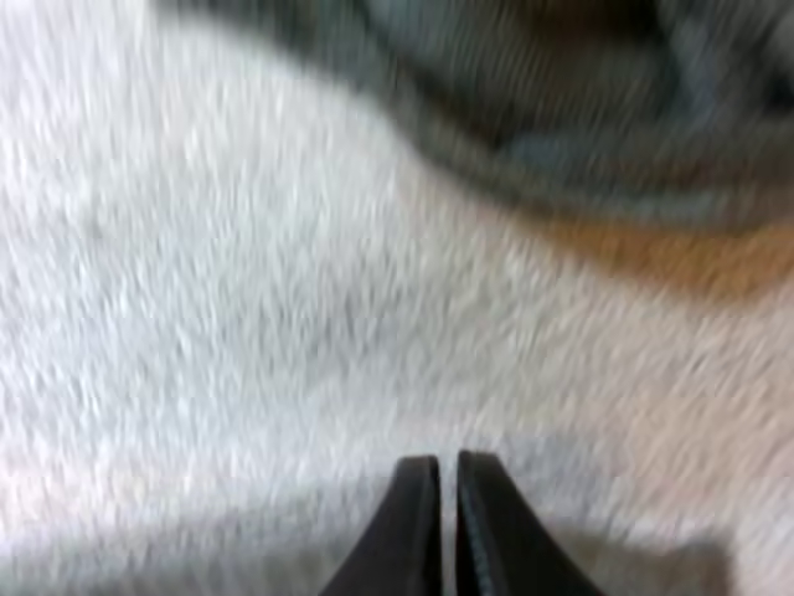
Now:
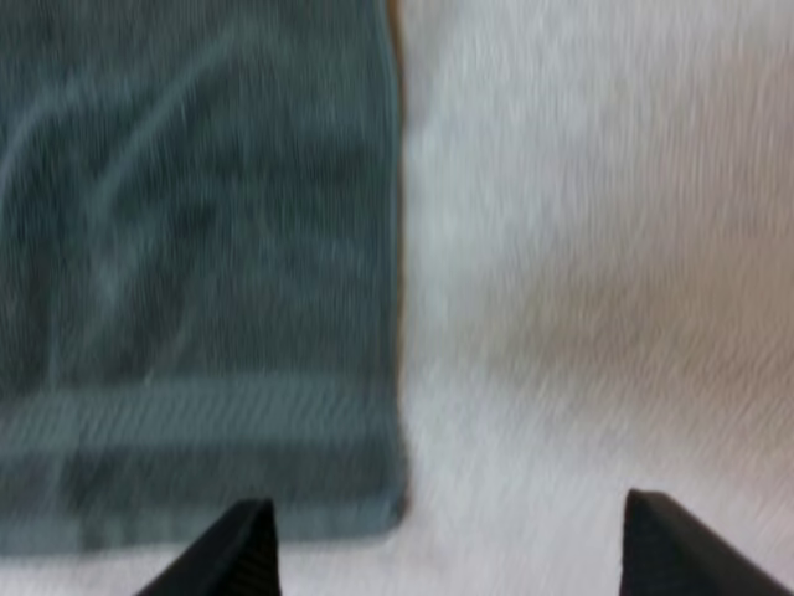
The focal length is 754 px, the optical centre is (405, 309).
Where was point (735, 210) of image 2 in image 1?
out of view
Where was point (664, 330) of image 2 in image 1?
out of view
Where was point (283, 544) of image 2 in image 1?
out of view
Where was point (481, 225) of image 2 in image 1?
out of view
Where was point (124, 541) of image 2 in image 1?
out of view
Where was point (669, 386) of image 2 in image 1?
out of view
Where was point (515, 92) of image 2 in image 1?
out of view
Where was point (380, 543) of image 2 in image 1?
out of view
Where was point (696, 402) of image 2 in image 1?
out of view
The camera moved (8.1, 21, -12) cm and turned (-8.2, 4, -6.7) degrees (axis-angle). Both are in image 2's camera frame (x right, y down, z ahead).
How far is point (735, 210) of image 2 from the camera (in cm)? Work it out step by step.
Same point in image 1: out of view, so can't triangulate
Estimated depth ≈ 28.6 cm
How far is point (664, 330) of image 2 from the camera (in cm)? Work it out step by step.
Same point in image 1: out of view, so can't triangulate
Estimated depth ≈ 29.3 cm
